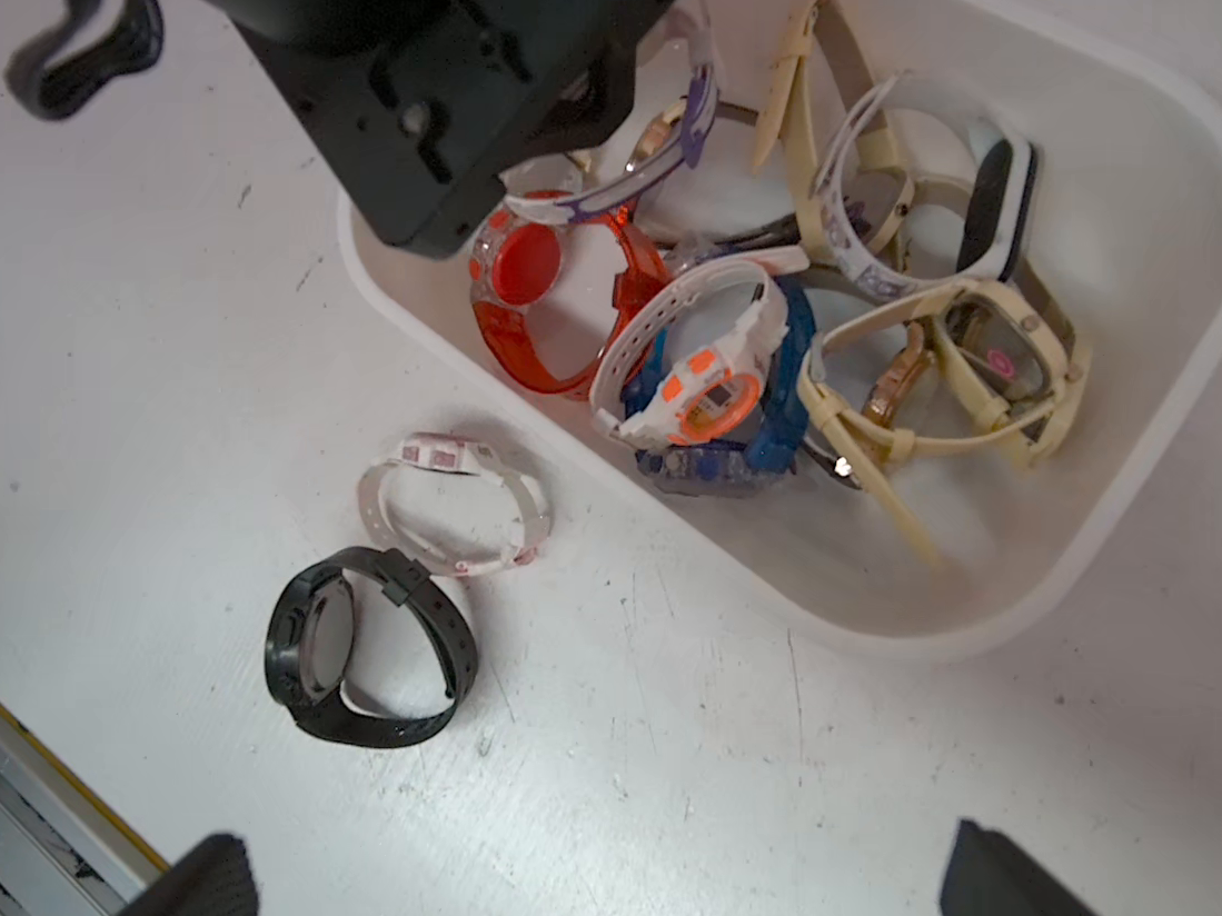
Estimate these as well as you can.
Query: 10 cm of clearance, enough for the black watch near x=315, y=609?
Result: yes
